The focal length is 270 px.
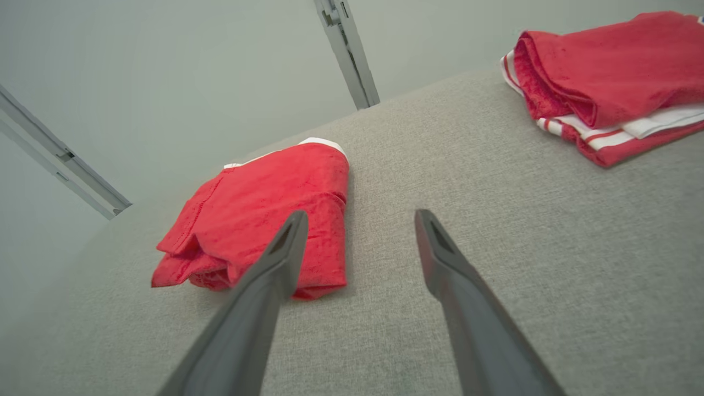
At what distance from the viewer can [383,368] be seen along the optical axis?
0.16 metres

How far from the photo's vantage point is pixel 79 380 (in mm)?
240

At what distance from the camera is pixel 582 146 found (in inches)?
7.85

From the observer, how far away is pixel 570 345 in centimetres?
13.1

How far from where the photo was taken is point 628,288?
136 mm

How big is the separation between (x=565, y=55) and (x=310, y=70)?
625 mm

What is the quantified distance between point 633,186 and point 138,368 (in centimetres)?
40.1

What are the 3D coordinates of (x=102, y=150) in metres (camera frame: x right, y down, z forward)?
(-0.863, -0.166, 0.905)

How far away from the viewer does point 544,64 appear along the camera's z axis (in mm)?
238

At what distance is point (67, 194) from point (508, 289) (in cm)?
121.0

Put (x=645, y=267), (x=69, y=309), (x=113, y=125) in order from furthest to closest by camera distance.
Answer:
(x=113, y=125) > (x=69, y=309) > (x=645, y=267)

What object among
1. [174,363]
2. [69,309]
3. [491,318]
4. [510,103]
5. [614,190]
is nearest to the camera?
[491,318]

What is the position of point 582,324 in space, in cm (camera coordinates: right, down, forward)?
(11.9, 6.5, 13.5)

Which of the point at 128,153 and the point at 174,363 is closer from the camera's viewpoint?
the point at 174,363

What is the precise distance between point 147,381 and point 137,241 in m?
0.25

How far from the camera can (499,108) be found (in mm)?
283

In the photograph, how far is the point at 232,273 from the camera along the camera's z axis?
183 mm

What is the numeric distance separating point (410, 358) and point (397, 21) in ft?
2.39

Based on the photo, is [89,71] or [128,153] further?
[128,153]

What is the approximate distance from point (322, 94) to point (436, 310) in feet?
2.39

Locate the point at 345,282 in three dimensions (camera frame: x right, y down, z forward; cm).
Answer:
(-0.4, 5.7, 18.2)

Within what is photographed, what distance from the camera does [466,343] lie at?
0.06 meters

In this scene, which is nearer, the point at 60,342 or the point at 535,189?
the point at 535,189
